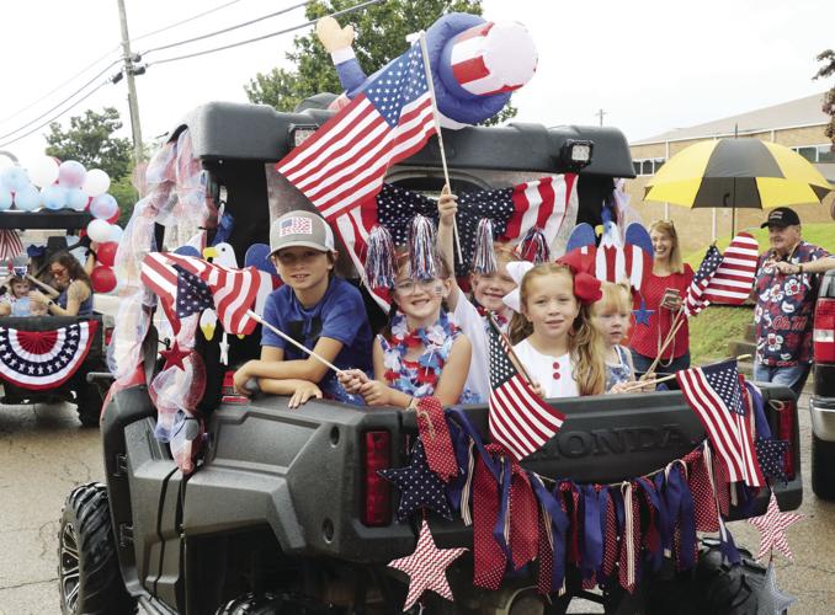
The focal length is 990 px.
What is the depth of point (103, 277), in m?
10.930
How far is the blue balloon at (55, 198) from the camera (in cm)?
1035.2
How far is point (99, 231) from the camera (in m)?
10.523
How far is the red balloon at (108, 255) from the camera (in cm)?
1080.5
